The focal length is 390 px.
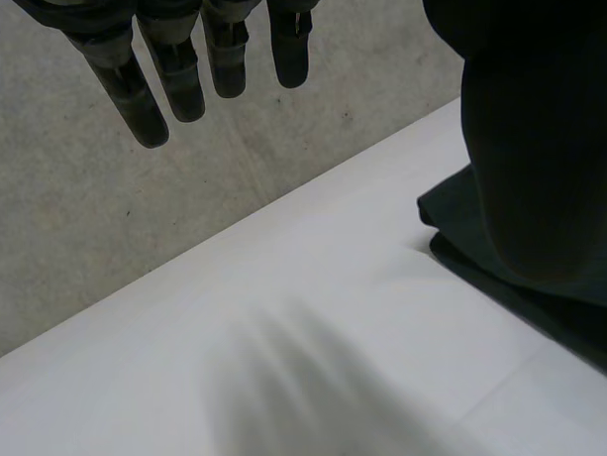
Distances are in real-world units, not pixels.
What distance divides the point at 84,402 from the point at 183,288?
0.597 feet

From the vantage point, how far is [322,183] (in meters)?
0.684

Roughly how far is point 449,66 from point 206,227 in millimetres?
596

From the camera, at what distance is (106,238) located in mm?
604

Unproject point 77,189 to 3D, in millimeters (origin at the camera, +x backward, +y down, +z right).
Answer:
(-577, -57, -337)

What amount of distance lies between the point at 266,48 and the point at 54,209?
42.0 cm

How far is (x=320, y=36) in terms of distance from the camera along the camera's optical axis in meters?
0.689

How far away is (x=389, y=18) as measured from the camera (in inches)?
29.03

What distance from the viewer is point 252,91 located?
2.155 ft

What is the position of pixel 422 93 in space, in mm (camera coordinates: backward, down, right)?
(-795, -275, 243)

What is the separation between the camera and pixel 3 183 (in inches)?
21.25

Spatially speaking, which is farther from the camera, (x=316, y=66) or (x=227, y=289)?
(x=316, y=66)

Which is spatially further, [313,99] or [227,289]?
[313,99]

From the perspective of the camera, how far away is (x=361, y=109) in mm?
746

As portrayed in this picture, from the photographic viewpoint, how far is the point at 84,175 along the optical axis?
1.896 feet

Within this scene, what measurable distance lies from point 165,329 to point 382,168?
402mm

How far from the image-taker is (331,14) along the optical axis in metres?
0.690

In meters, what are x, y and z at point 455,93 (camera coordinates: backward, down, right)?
(-0.830, -0.287, 0.324)

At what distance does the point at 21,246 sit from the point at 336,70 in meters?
0.586

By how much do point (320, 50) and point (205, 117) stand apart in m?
0.241
